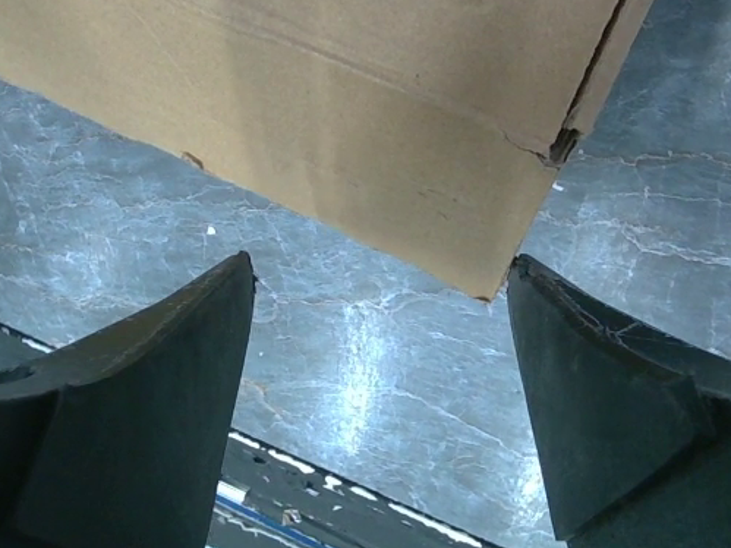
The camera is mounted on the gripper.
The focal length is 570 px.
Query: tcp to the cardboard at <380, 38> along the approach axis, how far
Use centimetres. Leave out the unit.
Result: 2.5
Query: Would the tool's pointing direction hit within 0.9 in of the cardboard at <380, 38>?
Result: nope
